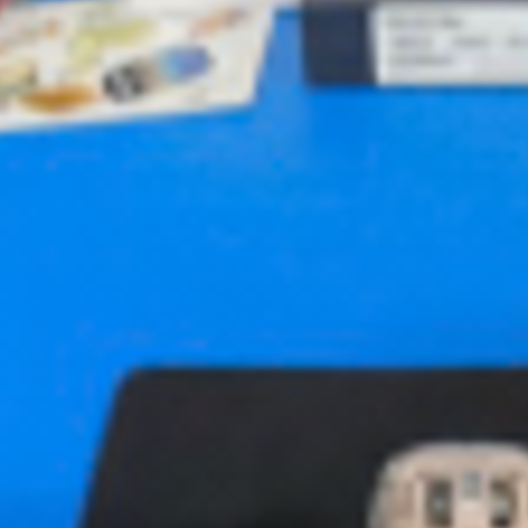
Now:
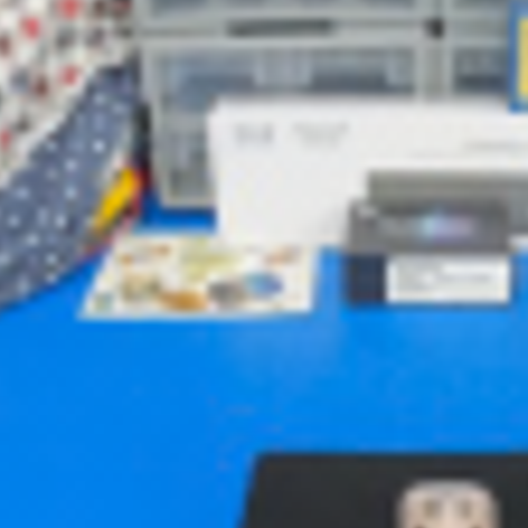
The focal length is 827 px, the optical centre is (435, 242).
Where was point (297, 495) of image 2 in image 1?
[186, 462]
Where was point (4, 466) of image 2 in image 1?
out of view
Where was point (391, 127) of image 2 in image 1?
out of view
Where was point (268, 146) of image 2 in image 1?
out of view
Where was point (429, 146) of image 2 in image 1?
out of view
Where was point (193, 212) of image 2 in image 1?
out of view
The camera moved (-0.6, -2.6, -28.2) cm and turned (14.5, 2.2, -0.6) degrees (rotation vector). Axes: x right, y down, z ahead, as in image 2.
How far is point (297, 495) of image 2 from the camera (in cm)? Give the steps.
Same point in image 1: (186, 462)
Lens distortion: too large to triangulate
Estimated depth ≈ 52.0 cm
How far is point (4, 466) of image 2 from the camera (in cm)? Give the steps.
Same point in image 1: out of view, so can't triangulate
Estimated depth ≈ 52.5 cm
